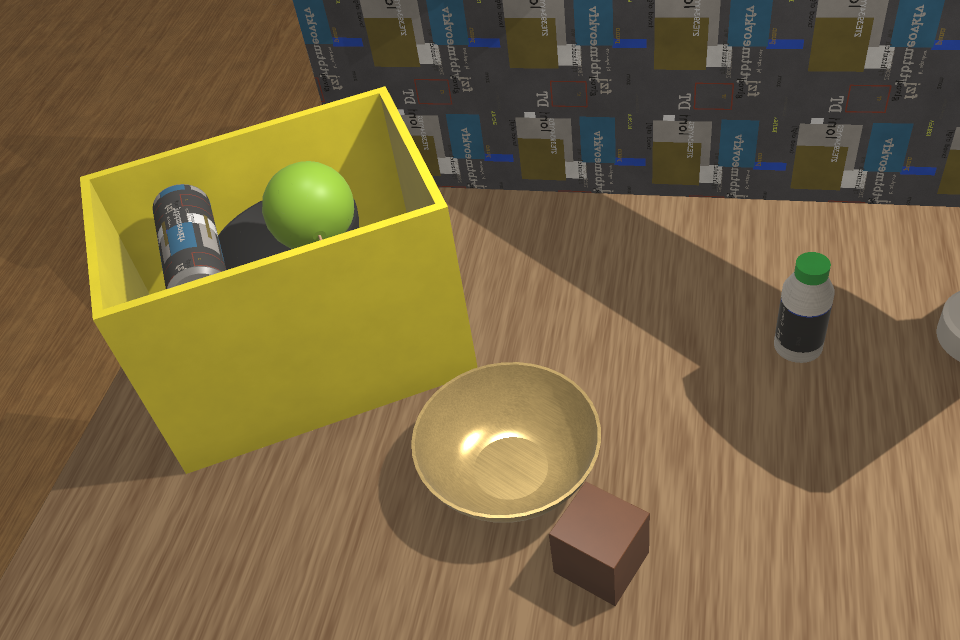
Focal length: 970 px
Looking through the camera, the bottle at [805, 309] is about 885 millimeters away.
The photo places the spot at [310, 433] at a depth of 951 millimeters.
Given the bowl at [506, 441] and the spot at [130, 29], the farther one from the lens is the spot at [130, 29].
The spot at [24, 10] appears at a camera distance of 3545 millimeters.
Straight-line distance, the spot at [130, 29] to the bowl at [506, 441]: 2956 millimeters.
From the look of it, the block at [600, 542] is 763 millimeters from the camera.
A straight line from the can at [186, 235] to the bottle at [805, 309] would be 558 millimeters long.
